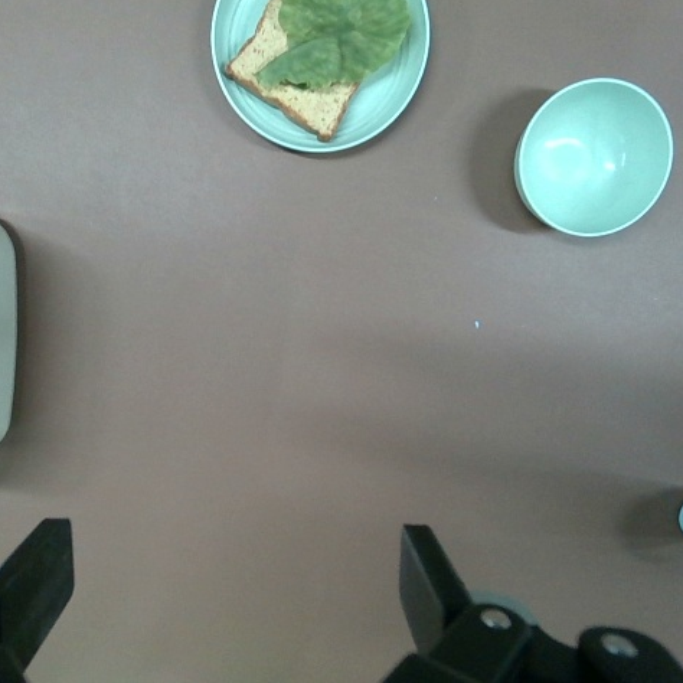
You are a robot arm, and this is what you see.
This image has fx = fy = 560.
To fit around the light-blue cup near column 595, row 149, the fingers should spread 0.133 meters.
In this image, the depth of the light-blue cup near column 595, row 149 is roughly 0.525 meters.
